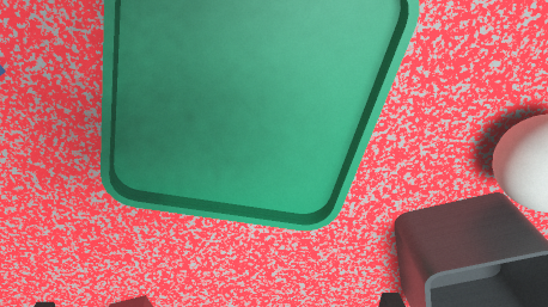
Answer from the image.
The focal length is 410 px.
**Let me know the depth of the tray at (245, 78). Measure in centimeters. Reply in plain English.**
The distance between the camera and the tray at (245, 78) comes out to 27.1 centimetres.

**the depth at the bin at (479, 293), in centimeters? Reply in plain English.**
Looking through the camera, the bin at (479, 293) is about 37.6 centimetres away.

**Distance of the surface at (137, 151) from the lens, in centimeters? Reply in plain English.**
The scene depth at the surface at (137, 151) is 29.1 centimetres.

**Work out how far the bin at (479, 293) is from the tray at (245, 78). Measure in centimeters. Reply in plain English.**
A string stretched from the bin at (479, 293) to the tray at (245, 78) would measure 28.4 centimetres.

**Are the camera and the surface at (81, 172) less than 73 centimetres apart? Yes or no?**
yes

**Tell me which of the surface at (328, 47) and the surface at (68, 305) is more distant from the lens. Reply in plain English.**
Between the surface at (328, 47) and the surface at (68, 305), the one lying at greater depth is the surface at (68, 305).

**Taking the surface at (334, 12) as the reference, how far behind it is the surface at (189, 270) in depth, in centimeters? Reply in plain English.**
The depth gap between the surface at (334, 12) and the farther surface at (189, 270) is 10.6 centimetres.

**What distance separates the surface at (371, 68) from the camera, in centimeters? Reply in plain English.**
The surface at (371, 68) sits 27.5 centimetres from the camera.

